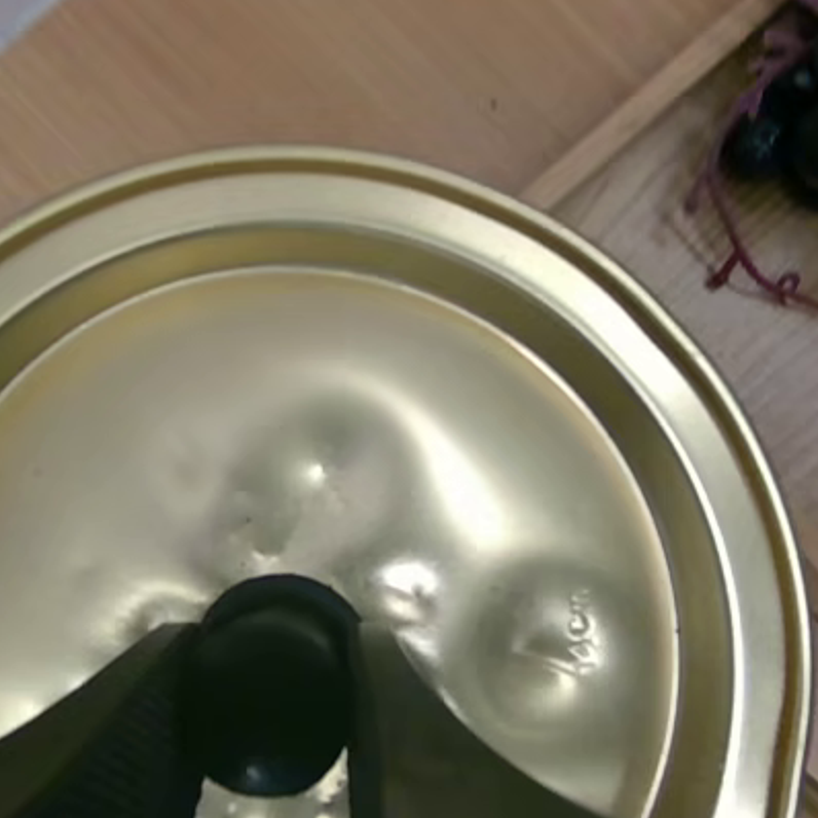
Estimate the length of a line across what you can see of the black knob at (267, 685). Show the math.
True size ≈ 3.3 cm
Edges: (267, 578), (267, 796)
Size in pixels = 796 - 578 = 218 px
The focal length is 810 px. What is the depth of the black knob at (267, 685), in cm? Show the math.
Depth = focal length × true size / size in pixels = 810 × 3.3 / 218 = 12.3 cm
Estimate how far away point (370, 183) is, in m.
0.14
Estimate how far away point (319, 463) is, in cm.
14.6
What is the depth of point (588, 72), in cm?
24.5
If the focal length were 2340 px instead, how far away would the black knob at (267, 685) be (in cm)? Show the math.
Depth = focal length × true size / size in pixels = 2340 × 3.3 / 218 = 35.4 cm
